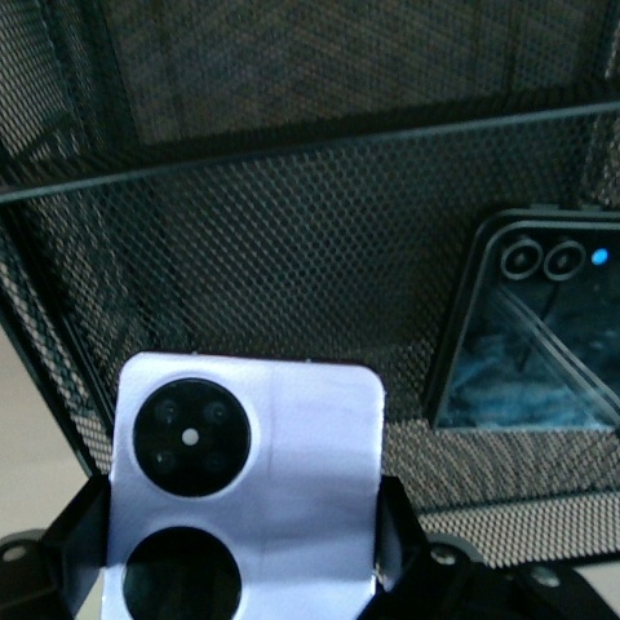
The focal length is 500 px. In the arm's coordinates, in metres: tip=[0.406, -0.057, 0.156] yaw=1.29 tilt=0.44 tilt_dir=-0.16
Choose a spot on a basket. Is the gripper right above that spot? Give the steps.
Basket: pixel (253, 246)
Going straight down, the gripper lands at: (244, 272)
Error right in the picture: about 0.006 m
Error up in the picture: about 0.017 m
Picture right, in the arm's axes = (cos(yaw), sin(yaw)) = (cos(1.29), sin(1.29)) = (0.277, 0.961)
Picture up, in the arm's axes = (-sin(yaw), cos(yaw)) = (-0.961, 0.277)
Move = error right * picture right + error up * picture up = 0.006 * (0.277, 0.961) + 0.017 * (-0.961, 0.277) = (-0.015, 0.010) m
Goal = tip + move = (0.406, -0.057) + (-0.015, 0.010) = (0.391, -0.047) m
Length of the move = sqrt((-0.015)^2 + 0.010^2) = 0.018 m
Lined up (within 0.02 m)? 0.018 < 0.02, so yes
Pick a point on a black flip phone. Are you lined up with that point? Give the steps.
Black flip phone: pixel (557, 336)
Going straight down, the gripper lands at: (244, 272)
Error right in the picture: about 0.111 m
Error up in the picture: about 0.037 m, after correcting for the viewing angle (in raw pixels, the point is below the landing spot)
Picture right, in the arm's axes = (cos(yaw), sin(yaw)) = (cos(1.29), sin(1.29)) = (0.277, 0.961)
Picture up, in the arm's axes = (-sin(yaw), cos(yaw)) = (-0.961, 0.277)
Move = error right * picture right + error up * picture up = 0.111 * (0.277, 0.961) + 0.037 * (-0.961, 0.277) = (-0.005, 0.117) m
Goal = tip + move = (0.406, -0.057) + (-0.005, 0.117) = (0.401, 0.060) m
Length of the move = sqrt((-0.005)^2 + 0.117^2) = 0.117 m
Lined up (within 0.02 m)? 0.117 >= 0.02, so no
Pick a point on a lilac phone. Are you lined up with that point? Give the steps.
Lilac phone: pixel (253, 446)
Going straight down, the gripper lands at: (244, 272)
Error right in the picture: about 0.003 m
Error up in the picture: about 0.030 m, after correcting for the viewing angle (in raw pixels, the point is below the landing spot)
Picture right, in the arm's axes = (cos(yaw), sin(yaw)) = (cos(1.29), sin(1.29)) = (0.277, 0.961)
Picture up, in the arm's axes = (-sin(yaw), cos(yaw)) = (-0.961, 0.277)
Move = error right * picture right + error up * picture up = 0.003 * (0.277, 0.961) + 0.030 * (-0.961, 0.277) = (-0.028, 0.011) m
Goal = tip + move = (0.406, -0.057) + (-0.028, 0.011) = (0.378, -0.046) m
Length of the move = sqrt((-0.028)^2 + 0.011^2) = 0.030 m
Lined up (within 0.02 m)? 0.030 >= 0.02, so no
